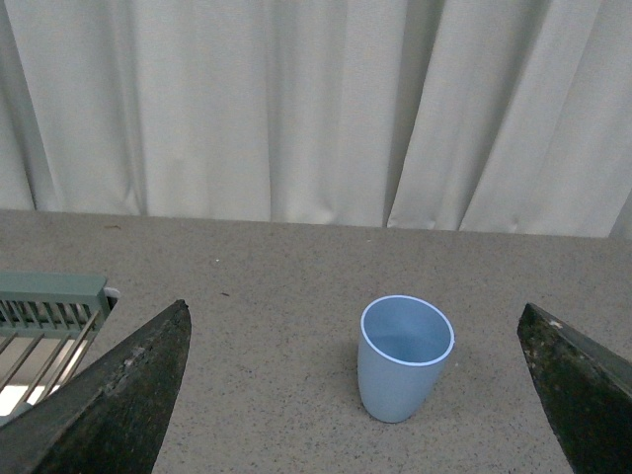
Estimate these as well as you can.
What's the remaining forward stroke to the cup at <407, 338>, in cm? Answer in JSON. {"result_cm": 20.6}
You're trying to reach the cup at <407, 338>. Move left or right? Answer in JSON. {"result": "right"}
